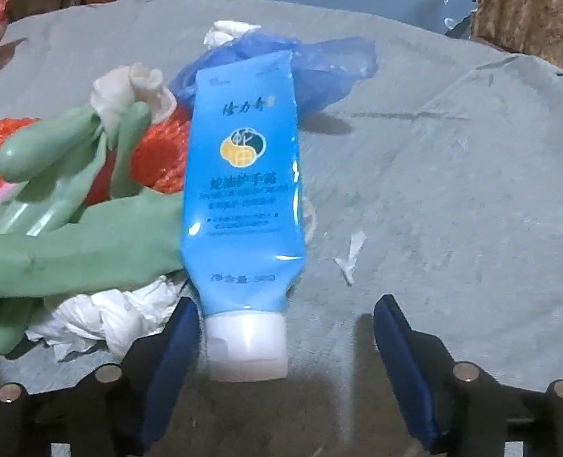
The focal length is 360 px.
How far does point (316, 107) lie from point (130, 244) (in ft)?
0.441

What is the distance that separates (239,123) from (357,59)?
0.082 m

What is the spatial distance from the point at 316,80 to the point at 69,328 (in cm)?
16.9

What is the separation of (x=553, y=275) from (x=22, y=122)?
0.308m

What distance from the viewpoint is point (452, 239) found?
0.158 meters

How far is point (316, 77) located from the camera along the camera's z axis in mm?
185

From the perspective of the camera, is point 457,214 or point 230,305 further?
point 457,214

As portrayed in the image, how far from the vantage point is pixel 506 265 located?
5.76 inches

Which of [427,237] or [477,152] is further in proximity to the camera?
[477,152]

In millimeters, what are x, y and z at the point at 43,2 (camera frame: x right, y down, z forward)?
(-1014, -935, 1055)

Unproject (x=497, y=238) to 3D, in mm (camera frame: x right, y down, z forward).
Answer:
(107, 6, 157)

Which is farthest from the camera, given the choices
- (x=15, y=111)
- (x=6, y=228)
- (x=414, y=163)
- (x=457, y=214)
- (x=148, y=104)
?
(x=15, y=111)

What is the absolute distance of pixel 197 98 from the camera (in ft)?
0.506

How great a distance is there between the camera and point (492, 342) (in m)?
0.124

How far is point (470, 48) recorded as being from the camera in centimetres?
30.0

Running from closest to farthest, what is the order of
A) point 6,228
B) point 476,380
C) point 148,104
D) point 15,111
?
point 476,380 → point 6,228 → point 148,104 → point 15,111

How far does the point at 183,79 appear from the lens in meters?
0.201

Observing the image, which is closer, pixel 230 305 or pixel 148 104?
pixel 230 305

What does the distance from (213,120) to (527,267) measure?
0.161 m

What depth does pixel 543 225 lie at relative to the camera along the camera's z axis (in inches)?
6.22

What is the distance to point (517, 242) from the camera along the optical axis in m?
0.154

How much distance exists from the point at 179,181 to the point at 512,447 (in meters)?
0.188

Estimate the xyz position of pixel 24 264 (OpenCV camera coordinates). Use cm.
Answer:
(-8.0, 1.2, 9.2)
